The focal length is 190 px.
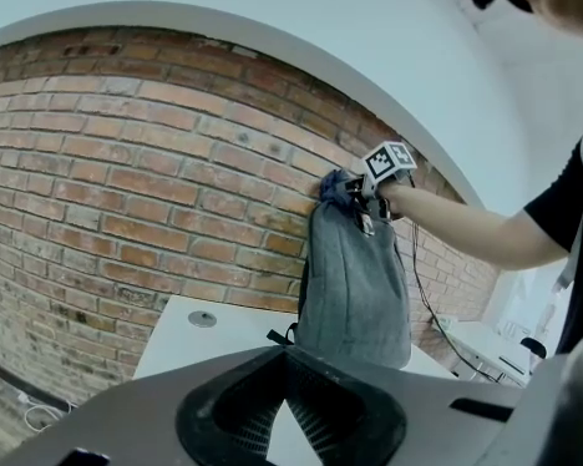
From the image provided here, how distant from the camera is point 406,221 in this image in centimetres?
67.3

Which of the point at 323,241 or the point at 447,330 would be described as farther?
the point at 447,330

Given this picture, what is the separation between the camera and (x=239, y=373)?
6.6cm

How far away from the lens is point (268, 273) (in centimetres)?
50.6

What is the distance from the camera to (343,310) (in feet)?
0.98

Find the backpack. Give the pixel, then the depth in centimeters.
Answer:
(358, 294), 32.0 centimeters

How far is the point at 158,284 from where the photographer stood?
406mm

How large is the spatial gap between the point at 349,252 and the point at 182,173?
42.0 cm

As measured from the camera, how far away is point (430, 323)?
0.88m

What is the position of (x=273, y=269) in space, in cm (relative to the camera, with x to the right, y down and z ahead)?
(-5.0, 10.1, 51.0)

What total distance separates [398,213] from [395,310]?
20.7cm

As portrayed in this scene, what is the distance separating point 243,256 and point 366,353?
0.36 meters

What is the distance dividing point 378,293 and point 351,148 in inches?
16.80

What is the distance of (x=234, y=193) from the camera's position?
45.1cm

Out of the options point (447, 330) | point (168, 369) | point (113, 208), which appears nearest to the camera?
point (168, 369)

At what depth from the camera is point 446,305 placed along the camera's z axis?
3.024 feet

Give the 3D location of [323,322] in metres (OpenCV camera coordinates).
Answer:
(0.056, 0.151, 0.296)

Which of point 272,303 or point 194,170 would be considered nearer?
point 194,170
